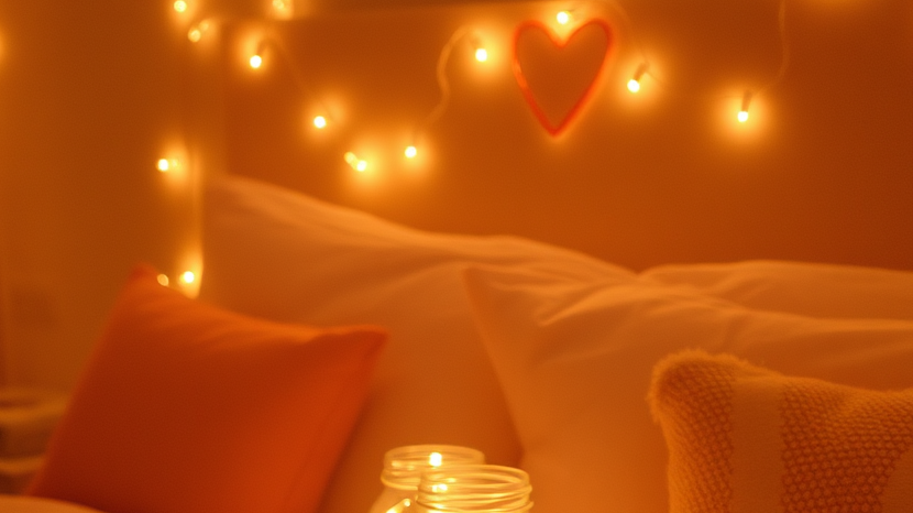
Query: Along the viewing direction, how far away is the orange throw pillow at (208, 418)? Round it. Don't use digits.
Result: two hundred eighteen centimetres
Query: Tell me the distance between the camera and the white pillow at (378, 292). Round it. Don't use digits.
Result: two hundred twenty-nine centimetres
Query: Which is more close to camera, the spot at pixel (116, 228) or the spot at pixel (902, 240)?
Result: the spot at pixel (902, 240)
